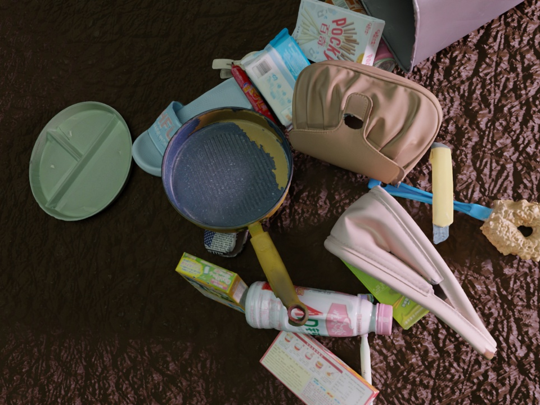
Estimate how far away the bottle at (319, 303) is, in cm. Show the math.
Edge pixels: (244, 303), (392, 320)
Real size parallel to the image plane ≈ 20.8 cm
Apparent size = √((392 − 244)² + (320 − 303)²) = 149 px
Focal length ≈ 520 px
Distance = focal length × real size / apparent size = 520 × 20.8 / 149 = 72.6 cm
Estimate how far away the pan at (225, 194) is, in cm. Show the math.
Edge pixels: (162, 166), (308, 314)
Real size parallel to the image plane ≈ 29.6 cm
Apparent size = √((308 − 162)² + (314 − 166)²) = 208 px
Distance = focal length × real size / apparent size = 520 × 29.6 / 208 = 74.0 cm
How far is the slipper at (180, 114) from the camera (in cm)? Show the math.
Edge pixels: (134, 162), (239, 85)
Real size parallel to the image plane ≈ 21.7 cm
Apparent size = √((239 − 134)² + (162 − 85)²) = 130 px
Distance = focal length × real size / apparent size = 520 × 21.7 / 130 = 86.8 cm
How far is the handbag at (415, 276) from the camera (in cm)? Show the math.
Edge pixels: (330, 232), (496, 344)
Real size parallel to the image plane ≈ 24.2 cm
Apparent size = √((496 − 330)² + (344 − 232)²) = 200 px
Distance = focal length × real size / apparent size = 520 × 24.2 / 200 = 62.9 cm
